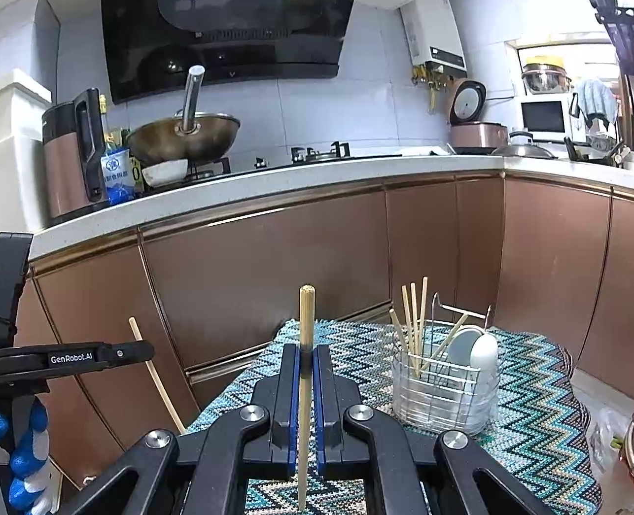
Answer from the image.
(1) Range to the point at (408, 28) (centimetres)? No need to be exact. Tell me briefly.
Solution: Approximately 124cm.
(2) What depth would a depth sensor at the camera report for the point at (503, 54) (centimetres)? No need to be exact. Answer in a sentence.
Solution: It's roughly 118cm from the lens.
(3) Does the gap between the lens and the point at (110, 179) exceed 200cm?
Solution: no
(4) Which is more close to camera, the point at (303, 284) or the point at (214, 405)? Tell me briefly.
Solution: Going with the point at (214, 405).
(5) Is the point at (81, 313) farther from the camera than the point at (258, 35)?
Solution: no
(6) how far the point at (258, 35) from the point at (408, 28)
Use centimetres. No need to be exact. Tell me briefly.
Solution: Somewhere around 92cm.
